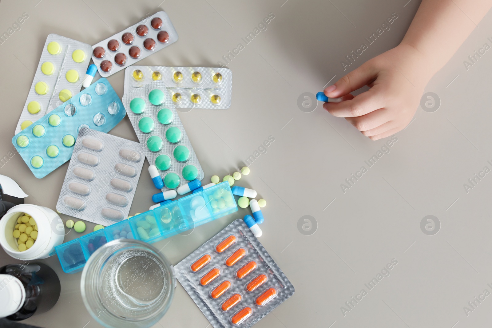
Query: How long is the blister pack of dark red pills near (x=134, y=44), as best you can tell in cm? Reply in plain English.
Result: That's around 7.5 centimetres.
Query: Ignore everything else; how wide is the blister pack of dark red pills near (x=134, y=44) in cm? Reply in plain English.
Result: I'd put it at 2.9 centimetres.
Query: Say the depth of the blister pack of dark red pills near (x=134, y=44). Use cm. Reply in plain English.
Result: 34.8 centimetres.
